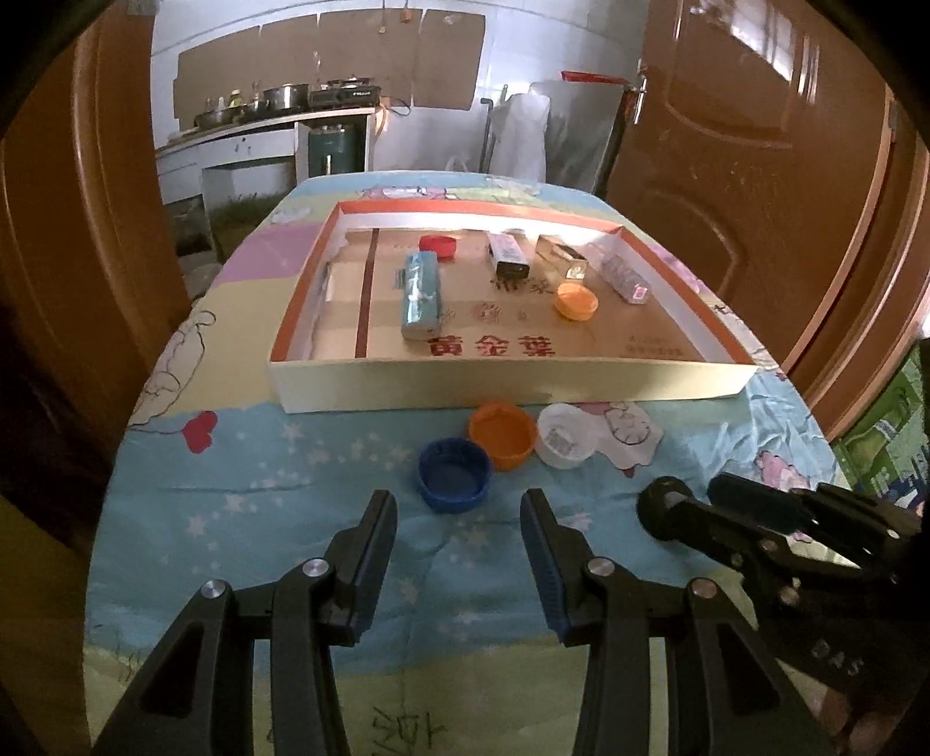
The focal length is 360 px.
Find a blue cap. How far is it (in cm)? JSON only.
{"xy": [454, 474], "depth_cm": 14.2}
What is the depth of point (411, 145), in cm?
157.0
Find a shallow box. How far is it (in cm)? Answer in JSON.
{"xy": [511, 380], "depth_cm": 16.1}
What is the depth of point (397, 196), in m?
0.396
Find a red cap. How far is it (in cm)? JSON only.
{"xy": [437, 245], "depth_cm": 25.6}
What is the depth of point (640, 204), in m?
0.813
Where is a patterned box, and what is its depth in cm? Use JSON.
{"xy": [622, 274], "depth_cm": 26.2}
